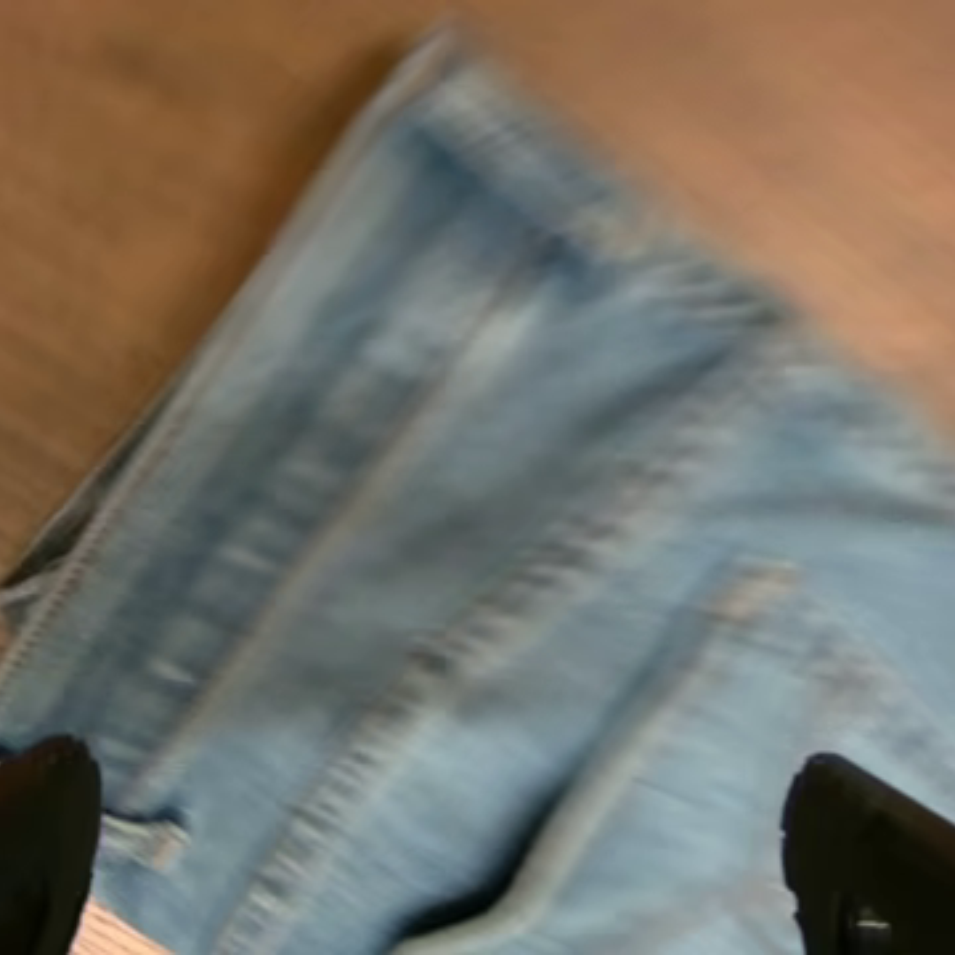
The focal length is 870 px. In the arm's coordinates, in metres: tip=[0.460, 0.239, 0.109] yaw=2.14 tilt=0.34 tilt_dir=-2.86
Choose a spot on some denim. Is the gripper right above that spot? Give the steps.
Denim: pixel (518, 555)
Going straight down, the gripper lands at: (397, 558)
Error right in the image ≈ 0.029 m
Error up in the image ≈ 0.001 m
Image right, in the arm's axes = (cos(yaw), sin(yaw)) = (cos(2.14), sin(2.14)) = (-0.539, 0.842)
Image up, in the arm's axes = (-sin(yaw), cos(yaw)) = (-0.842, -0.539)
Move = error right × image right + error up × image up = 0.029 × (-0.539, 0.842) + 0.001 × (-0.842, -0.539) = (-0.016, 0.024) m
Goal = tip + move = (0.460, 0.239) + (-0.016, 0.024) = (0.444, 0.263) m
Length of the move = √((-0.016)² + 0.024²) = 0.029 m
Lined up (within 0.02 m)? 0.029 ≥ 0.02, so no
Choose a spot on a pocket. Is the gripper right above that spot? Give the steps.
Pocket: pixel (648, 871)
Going straight down, the gripper lands at: (397, 558)
Error right in the image ≈ 0.065 m
Error up in the image ≈ -0.086 m
Image right, in the arm's axes = (cos(yaw), sin(yaw)) = (cos(2.14), sin(2.14)) = (-0.539, 0.842)
Image up, in the arm's axes = (-sin(yaw), cos(yaw)) = (-0.842, -0.539)
Move = error right × image right + error up × image up = 0.065 × (-0.539, 0.842) + (-0.086) × (-0.842, -0.539) = (0.037, 0.101) m
Goal = tip + move = (0.460, 0.239) + (0.037, 0.101) = (0.497, 0.340) m
Length of the move = √(0.037² + 0.101²) = 0.108 m
Lined up (within 0.02 m)? 0.108 ≥ 0.02, so no
